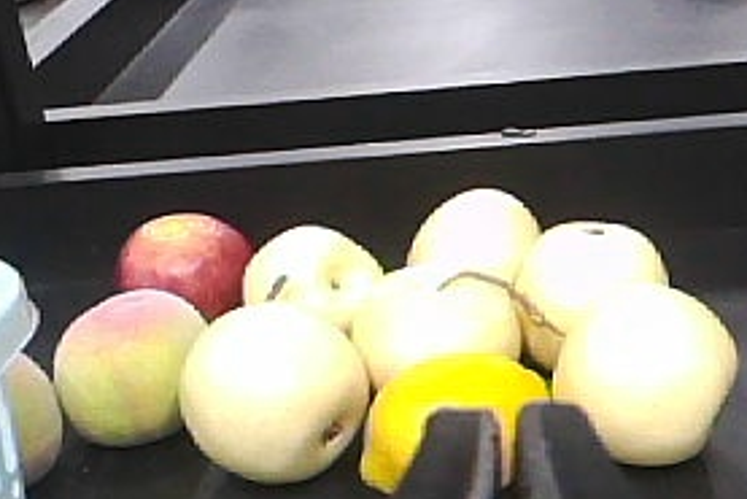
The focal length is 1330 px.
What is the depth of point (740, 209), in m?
0.833
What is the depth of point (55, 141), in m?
0.935
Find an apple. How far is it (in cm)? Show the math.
Location: (276, 381)
Opposite edges: (182, 392), (368, 392)
Size in the image = 368 - 182 = 186 px
True size ≈ 8.5 cm
Depth = focal length · true size / size in the image = 1330 · 8.5 / 186 = 60.8 cm
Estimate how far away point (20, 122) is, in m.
0.907
